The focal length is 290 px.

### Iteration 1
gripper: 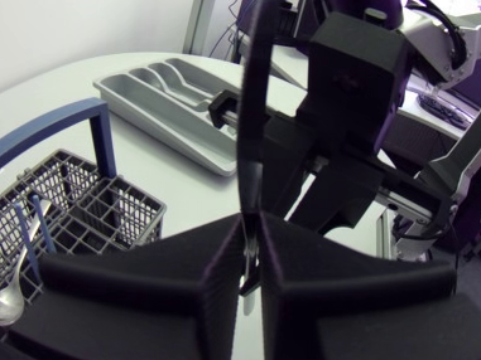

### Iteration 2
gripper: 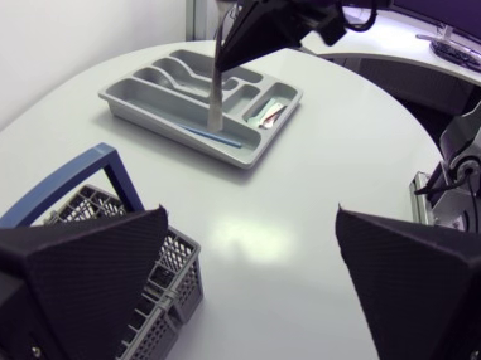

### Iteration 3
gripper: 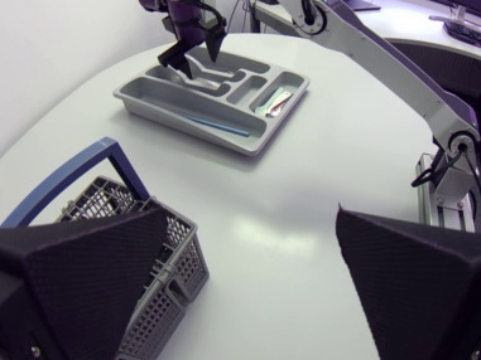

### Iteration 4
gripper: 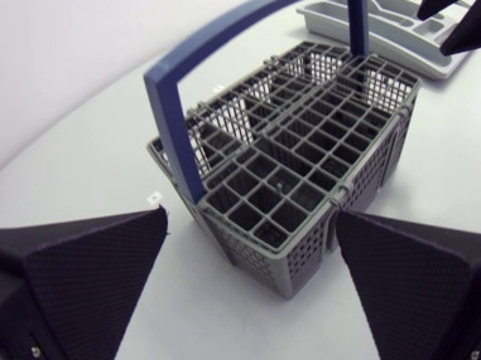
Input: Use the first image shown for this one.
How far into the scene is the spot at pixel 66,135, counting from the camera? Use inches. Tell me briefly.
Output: About 18.2in.
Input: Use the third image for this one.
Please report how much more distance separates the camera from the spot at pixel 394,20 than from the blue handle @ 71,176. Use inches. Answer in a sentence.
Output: My estimate is 34.8in.
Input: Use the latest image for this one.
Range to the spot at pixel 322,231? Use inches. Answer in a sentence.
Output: It's roughly 7.1in from the lens.
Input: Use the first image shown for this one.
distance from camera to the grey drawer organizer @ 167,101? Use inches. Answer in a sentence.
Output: It's about 21.7in away.
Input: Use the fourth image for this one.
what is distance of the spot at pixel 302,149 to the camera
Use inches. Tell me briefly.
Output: 7.8in from the camera.
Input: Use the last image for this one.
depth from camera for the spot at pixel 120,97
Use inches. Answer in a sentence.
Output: I'd estimate 21.1in.
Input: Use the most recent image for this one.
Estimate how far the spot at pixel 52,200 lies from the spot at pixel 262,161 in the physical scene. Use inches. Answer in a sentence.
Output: It's about 14.6in.
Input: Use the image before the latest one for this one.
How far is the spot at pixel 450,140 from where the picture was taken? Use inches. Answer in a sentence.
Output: I'd say 12.3in.
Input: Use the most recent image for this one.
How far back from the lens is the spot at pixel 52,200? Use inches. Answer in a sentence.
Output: It's roughly 15.2in from the lens.
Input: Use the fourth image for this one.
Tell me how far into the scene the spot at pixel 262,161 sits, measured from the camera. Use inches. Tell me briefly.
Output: Roughly 7.8in.
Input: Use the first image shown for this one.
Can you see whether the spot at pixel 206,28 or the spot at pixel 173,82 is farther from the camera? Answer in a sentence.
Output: The farther one is the spot at pixel 206,28.
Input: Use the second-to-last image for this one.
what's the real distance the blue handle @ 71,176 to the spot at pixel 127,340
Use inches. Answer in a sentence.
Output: I get 5.8in.
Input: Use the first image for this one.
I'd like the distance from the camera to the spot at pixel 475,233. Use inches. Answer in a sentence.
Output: Its depth is about 56.2in.
